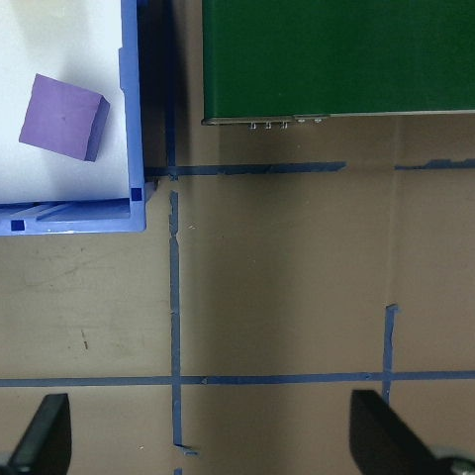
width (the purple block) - 7.3cm
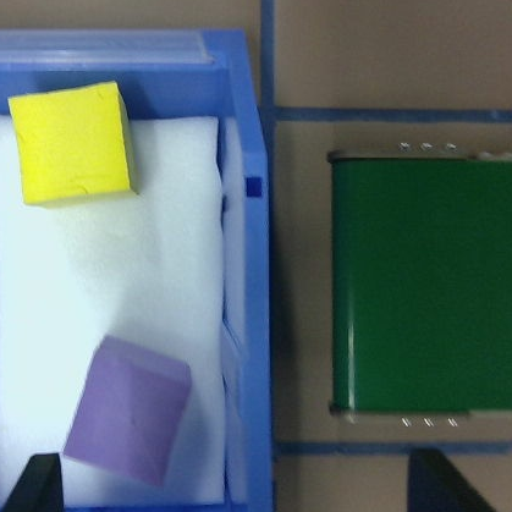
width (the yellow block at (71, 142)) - 6.3cm
